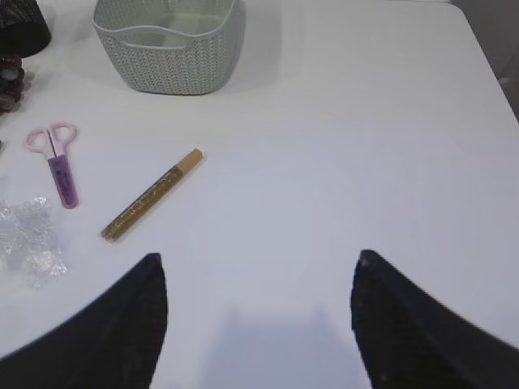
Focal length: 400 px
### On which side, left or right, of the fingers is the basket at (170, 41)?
Left, judging by the image.

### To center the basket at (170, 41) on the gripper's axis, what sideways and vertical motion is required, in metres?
It's 0.084 m to the left and 0.031 m up.

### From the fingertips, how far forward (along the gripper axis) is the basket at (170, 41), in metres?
0.342 m forward.

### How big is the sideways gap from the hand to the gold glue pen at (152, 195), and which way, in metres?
From here, 0.099 m to the left.

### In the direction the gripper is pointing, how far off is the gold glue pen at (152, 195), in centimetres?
That'd be 25.1 cm.

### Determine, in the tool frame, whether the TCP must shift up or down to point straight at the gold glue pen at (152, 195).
It's down.

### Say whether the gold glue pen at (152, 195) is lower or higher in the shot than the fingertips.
In the shot, the gold glue pen at (152, 195) appears higher than the fingertips.

